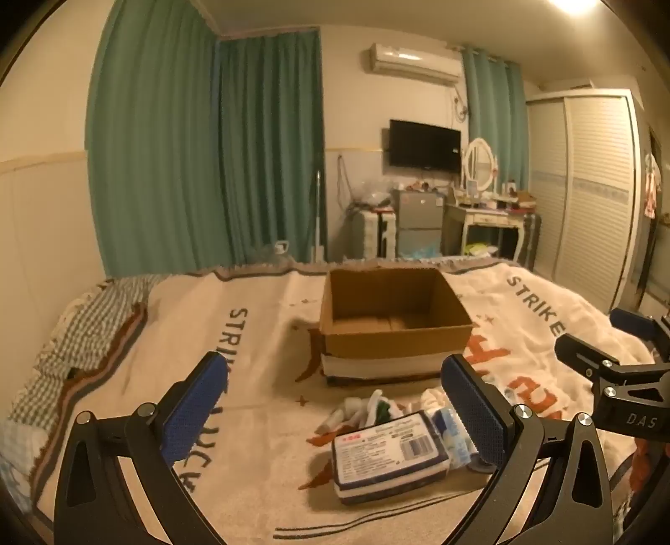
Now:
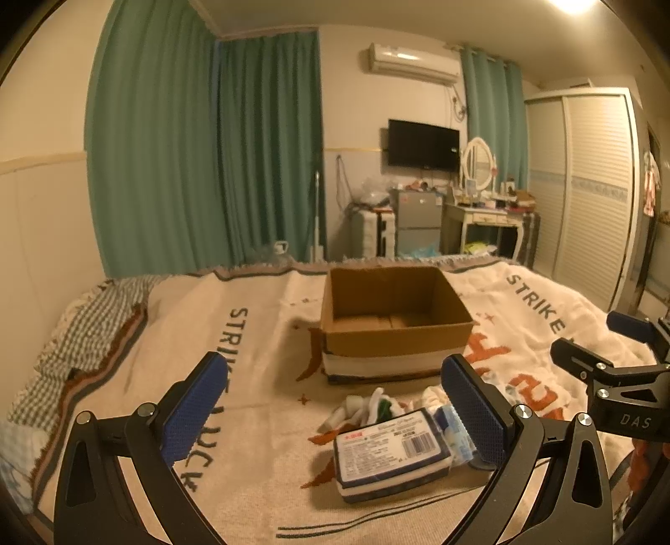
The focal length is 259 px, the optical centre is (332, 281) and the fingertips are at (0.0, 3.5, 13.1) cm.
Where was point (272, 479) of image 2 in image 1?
[269, 481]
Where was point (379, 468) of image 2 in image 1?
[376, 470]
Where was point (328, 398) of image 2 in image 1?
[327, 399]
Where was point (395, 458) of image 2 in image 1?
[393, 461]
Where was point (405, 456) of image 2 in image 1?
[402, 458]
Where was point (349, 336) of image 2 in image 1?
[348, 337]
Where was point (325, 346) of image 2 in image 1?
[324, 347]
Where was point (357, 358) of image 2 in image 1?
[356, 360]
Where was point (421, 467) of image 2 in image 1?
[419, 470]
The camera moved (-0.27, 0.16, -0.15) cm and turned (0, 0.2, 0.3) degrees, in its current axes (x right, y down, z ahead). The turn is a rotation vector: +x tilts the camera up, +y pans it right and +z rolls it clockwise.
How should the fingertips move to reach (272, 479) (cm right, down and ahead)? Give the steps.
Match in image 1: (269, 481)
Lens distortion: too large to triangulate
Depth ≈ 23.7 cm
Right of the camera ≈ -7.1 cm
Down from the camera ≈ 23.8 cm
Offset = (right, down, depth) - fingertips = (-7.1, 23.8, 23.7) - (0.0, 3.5, 13.1) = (-7.1, 20.3, 10.6) cm
Is that point where the fingertips would close? no
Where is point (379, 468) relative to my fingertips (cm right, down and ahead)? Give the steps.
Match in image 1: (376, 470)
Lens distortion: too large to triangulate
Depth ≈ 19.8 cm
Right of the camera ≈ 4.5 cm
Down from the camera ≈ 17.9 cm
Offset = (right, down, depth) - fingertips = (4.5, 17.9, 19.8) - (0.0, 3.5, 13.1) = (4.5, 14.4, 6.7) cm
Is that point where the fingertips would close? no
